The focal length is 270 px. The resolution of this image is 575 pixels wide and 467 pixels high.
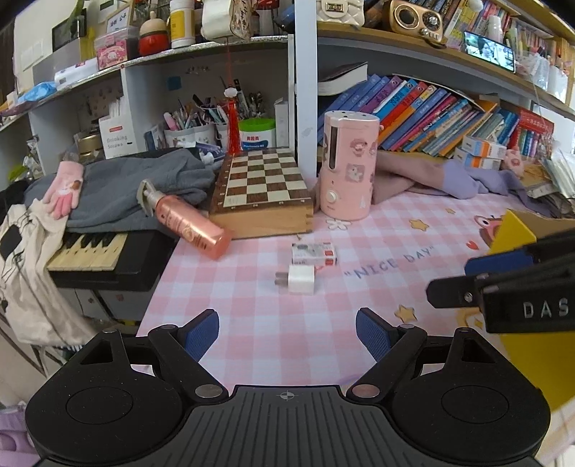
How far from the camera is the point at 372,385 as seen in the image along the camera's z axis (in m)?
0.062

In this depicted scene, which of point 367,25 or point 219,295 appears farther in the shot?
point 367,25

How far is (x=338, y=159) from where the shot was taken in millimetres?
362

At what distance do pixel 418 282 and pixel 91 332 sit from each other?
564 millimetres

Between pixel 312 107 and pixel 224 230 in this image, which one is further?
pixel 312 107

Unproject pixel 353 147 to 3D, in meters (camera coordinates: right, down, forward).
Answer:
(0.089, -0.138, 0.346)

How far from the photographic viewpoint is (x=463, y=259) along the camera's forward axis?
34.1 cm

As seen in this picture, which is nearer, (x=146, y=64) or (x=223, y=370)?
(x=223, y=370)

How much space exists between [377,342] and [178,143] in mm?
671

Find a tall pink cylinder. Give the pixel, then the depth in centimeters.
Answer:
[346, 165], 36.3 centimeters

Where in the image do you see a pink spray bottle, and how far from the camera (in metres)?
(187,223), 0.327 metres

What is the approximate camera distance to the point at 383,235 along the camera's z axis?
0.388 metres

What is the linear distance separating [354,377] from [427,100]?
62.8cm

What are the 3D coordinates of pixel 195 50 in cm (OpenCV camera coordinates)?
(-20.4, -43.2, 44.5)

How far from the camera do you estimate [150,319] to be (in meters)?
0.267

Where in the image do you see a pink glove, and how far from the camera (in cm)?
(64,187), 39.6 cm

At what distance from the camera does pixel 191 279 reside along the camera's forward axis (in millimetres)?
319

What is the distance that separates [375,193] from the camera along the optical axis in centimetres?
45.4

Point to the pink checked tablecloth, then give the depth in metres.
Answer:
[251, 323], 0.269 metres

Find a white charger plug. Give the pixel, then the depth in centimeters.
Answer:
[300, 279], 28.6 centimeters

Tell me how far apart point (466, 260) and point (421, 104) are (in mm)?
416

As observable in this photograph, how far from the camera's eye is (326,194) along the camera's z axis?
40.6 cm

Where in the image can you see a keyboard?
[90,251]
